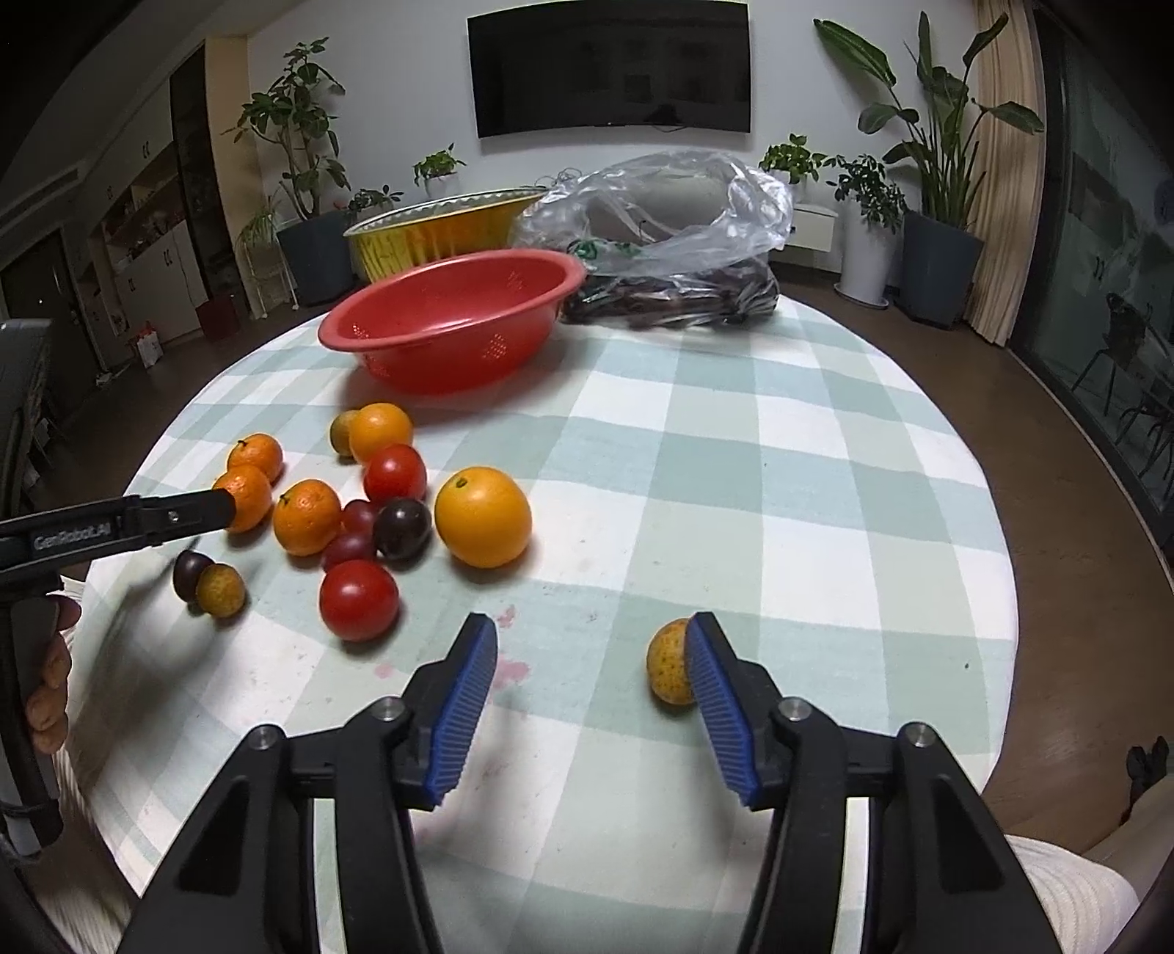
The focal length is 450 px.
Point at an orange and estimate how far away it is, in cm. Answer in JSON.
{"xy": [483, 511], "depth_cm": 16.0}
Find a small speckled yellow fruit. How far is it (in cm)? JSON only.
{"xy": [666, 650], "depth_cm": 13.0}
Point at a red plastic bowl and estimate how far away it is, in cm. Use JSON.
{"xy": [478, 299], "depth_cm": 36.1}
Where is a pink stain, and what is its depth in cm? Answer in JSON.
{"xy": [507, 674], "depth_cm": 14.7}
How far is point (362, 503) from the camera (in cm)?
19.2
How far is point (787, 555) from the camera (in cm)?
17.7
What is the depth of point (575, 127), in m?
1.65
